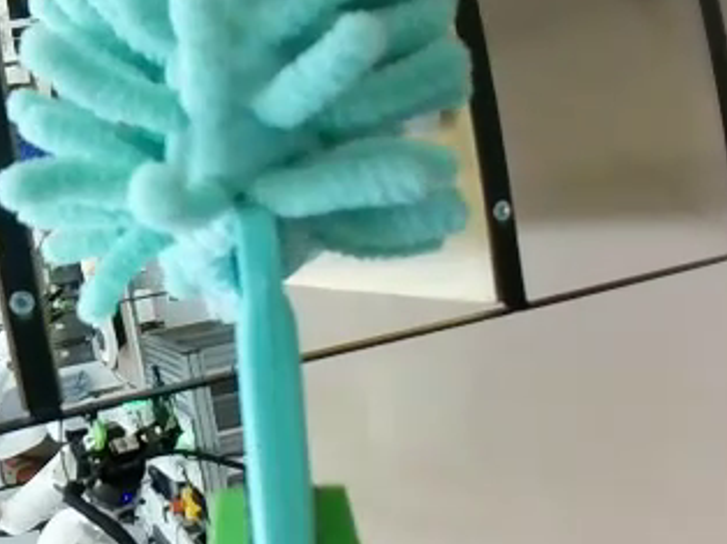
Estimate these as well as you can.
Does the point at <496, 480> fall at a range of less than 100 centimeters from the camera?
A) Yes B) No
A)
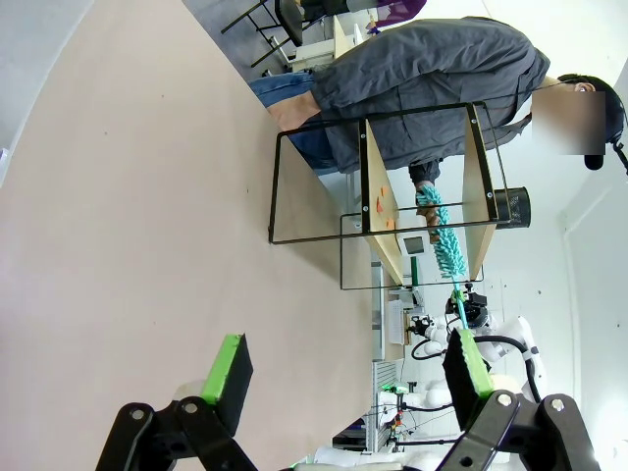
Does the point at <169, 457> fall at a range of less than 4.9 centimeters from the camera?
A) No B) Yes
A)
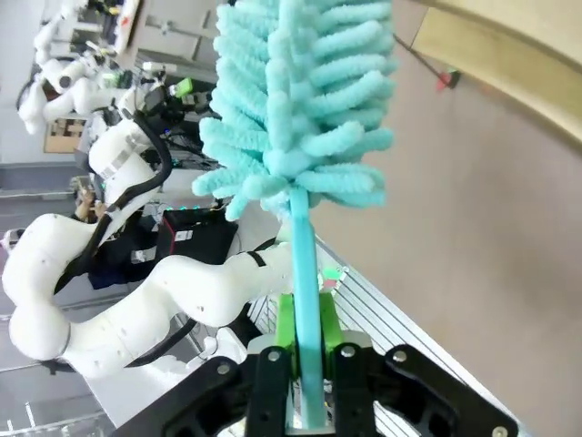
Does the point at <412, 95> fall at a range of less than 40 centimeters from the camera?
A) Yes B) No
B)
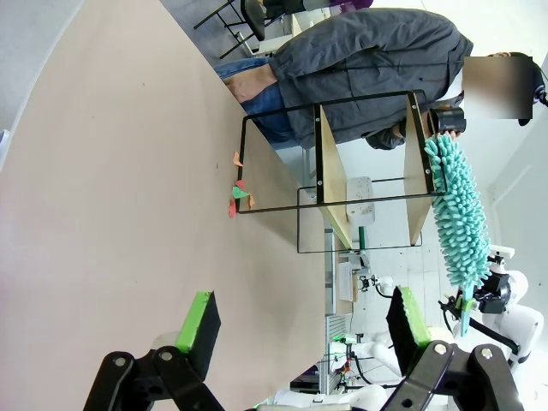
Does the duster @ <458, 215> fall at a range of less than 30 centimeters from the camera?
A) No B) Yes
A)
